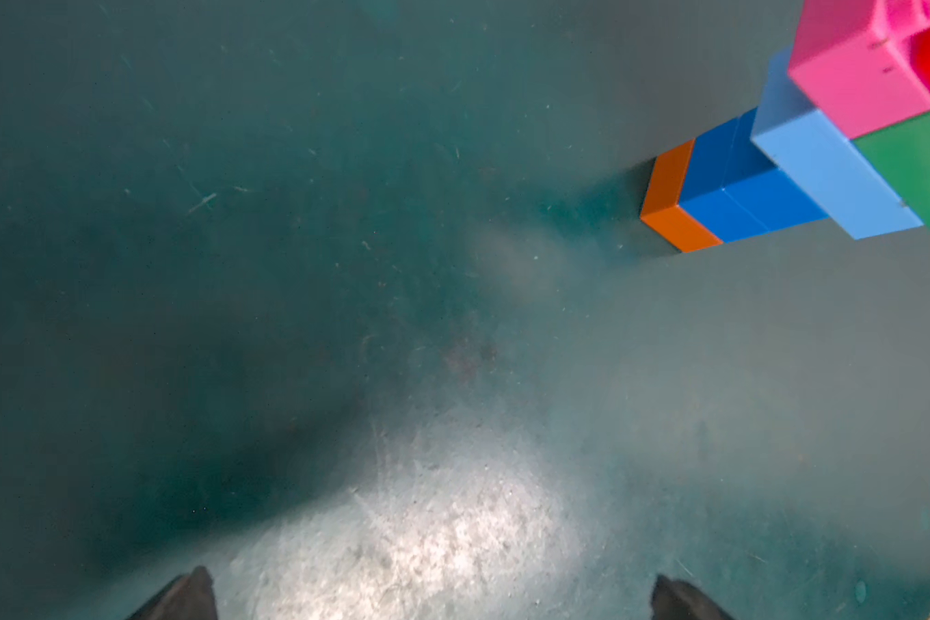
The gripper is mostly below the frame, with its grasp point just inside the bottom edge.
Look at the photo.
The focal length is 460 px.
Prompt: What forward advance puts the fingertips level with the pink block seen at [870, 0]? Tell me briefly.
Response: Looks like 67 millimetres.

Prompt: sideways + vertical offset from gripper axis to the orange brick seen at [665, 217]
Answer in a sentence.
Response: The gripper should go 97 millimetres to the right and 48 millimetres up.

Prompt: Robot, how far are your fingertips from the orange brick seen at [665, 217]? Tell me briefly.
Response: Approximately 171 millimetres.

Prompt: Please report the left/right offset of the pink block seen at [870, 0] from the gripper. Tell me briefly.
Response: I'd say 101 millimetres to the right.

